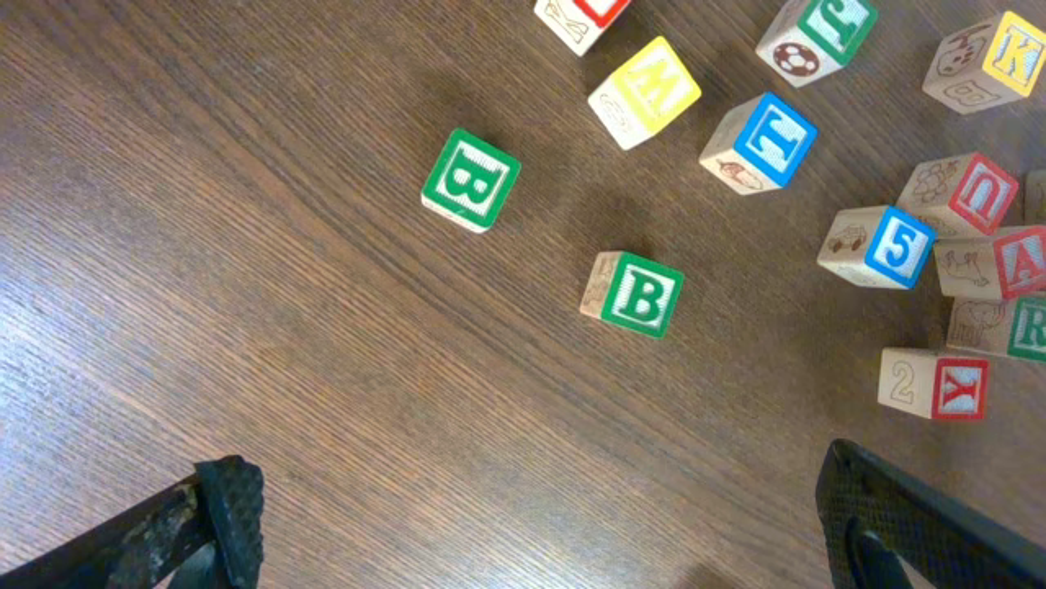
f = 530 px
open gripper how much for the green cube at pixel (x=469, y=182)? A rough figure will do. about 3 cm
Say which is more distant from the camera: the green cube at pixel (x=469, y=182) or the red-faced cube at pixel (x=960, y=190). the red-faced cube
